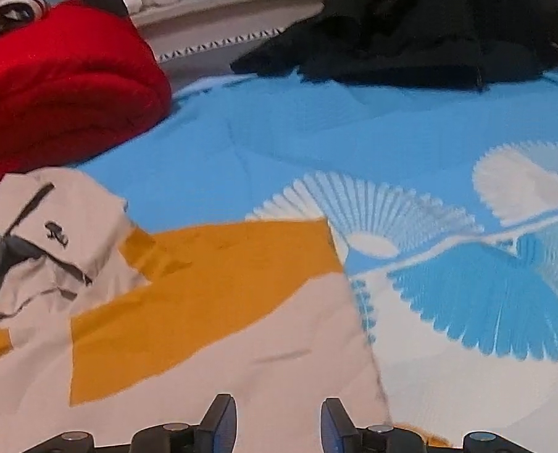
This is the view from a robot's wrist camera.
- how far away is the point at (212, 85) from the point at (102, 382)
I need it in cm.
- It comes to 69.4 centimetres.
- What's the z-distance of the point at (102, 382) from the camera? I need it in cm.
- Looks like 32.1 centimetres.
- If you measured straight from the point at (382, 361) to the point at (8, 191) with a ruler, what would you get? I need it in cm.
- About 55.9 centimetres, straight-line.
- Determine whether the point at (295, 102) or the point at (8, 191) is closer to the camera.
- The point at (8, 191) is closest.
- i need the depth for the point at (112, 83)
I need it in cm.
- Roughly 67.3 centimetres from the viewpoint.
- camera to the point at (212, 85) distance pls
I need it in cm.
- I'd say 88.9 centimetres.
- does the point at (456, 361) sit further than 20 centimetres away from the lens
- Yes
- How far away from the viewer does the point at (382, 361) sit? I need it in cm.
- It's about 33.6 centimetres away.
